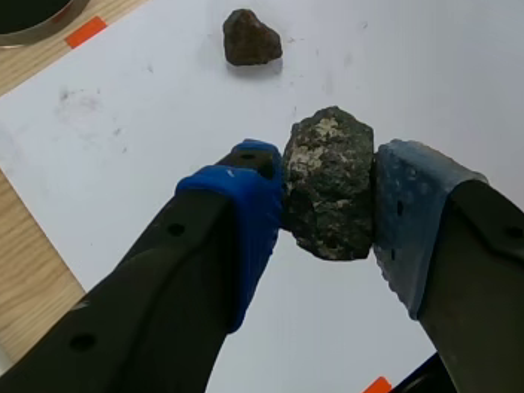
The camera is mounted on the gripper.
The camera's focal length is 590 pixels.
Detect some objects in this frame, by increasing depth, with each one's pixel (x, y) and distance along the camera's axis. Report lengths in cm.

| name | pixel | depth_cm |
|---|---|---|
| small brown rock | [247, 40] | 26.4 |
| orange tape strip | [94, 26] | 28.0 |

